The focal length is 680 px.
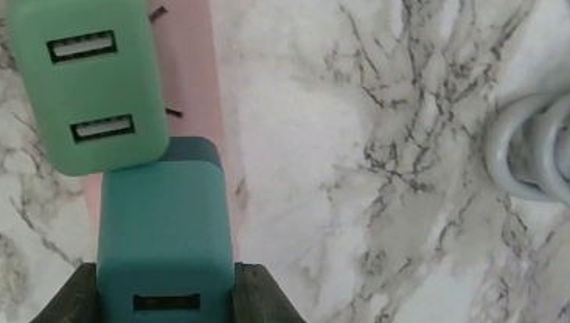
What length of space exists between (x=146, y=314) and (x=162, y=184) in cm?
2.7

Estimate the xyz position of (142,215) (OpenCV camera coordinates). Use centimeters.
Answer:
(-2.8, 1.0, 12.8)

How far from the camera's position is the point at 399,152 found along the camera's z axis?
0.253 m

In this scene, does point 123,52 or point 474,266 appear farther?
point 474,266

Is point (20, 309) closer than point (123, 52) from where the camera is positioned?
No

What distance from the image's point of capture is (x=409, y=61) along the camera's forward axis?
0.231 meters

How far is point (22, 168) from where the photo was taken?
21.5 centimetres

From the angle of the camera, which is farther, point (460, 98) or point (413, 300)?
point (413, 300)

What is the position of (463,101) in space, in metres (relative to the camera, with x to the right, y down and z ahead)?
(0.062, -0.021, 0.247)

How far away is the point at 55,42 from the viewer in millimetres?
119

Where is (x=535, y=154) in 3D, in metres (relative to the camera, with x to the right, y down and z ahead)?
(0.084, -0.002, 0.239)

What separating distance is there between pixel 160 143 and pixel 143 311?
0.035m

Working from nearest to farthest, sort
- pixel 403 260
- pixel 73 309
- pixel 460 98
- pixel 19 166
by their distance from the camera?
1. pixel 73 309
2. pixel 19 166
3. pixel 460 98
4. pixel 403 260

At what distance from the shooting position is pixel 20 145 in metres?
0.210

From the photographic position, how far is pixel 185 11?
0.563 feet

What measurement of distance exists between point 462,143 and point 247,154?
0.267 ft

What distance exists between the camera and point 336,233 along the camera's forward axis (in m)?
0.268

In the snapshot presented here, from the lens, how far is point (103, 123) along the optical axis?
0.131 metres

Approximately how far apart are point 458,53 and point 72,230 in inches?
5.78

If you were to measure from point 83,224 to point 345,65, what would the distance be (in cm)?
10.6

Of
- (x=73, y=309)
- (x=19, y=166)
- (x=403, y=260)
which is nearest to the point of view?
(x=73, y=309)

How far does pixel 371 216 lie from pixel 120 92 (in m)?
0.158

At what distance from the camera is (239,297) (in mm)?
116
